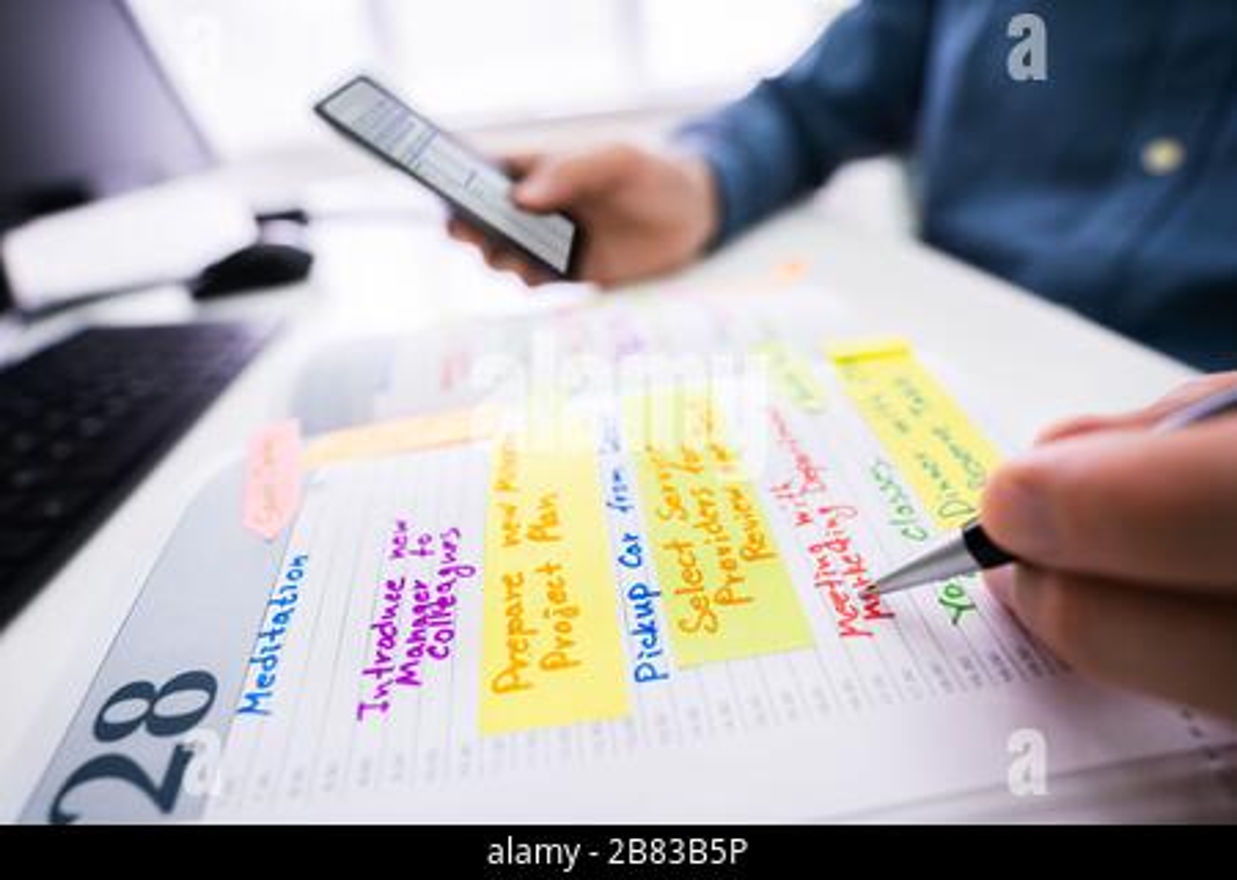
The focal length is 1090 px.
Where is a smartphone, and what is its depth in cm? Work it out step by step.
Position in the image: (452, 174)
Edge pixels: (333, 92), (575, 262)
Apparent size = sqrt((575 - 333)**2 + (262 - 92)**2) = 296 px
Physical size ~ 13.0 cm
Depth = focal length * physical size / apparent size = 1090 * 13.0 / 296 = 47.9 cm
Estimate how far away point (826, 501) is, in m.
0.356
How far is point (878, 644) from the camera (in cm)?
30.5
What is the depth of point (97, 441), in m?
0.443
